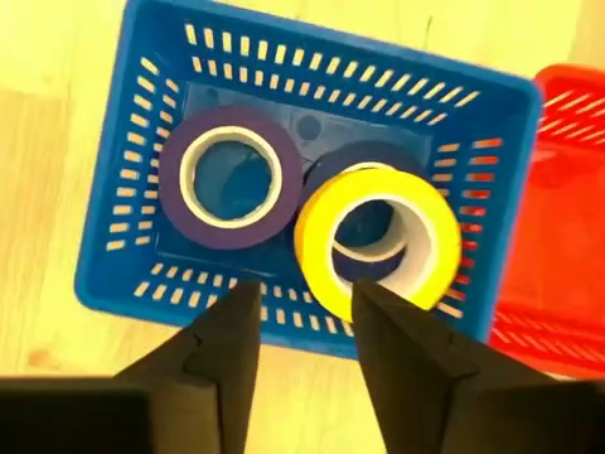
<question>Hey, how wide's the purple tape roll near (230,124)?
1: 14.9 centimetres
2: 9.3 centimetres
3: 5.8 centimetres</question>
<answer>3</answer>
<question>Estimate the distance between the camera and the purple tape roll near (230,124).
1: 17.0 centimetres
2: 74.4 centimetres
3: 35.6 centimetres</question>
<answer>1</answer>
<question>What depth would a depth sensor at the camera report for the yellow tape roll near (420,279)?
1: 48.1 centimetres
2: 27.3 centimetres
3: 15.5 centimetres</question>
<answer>3</answer>
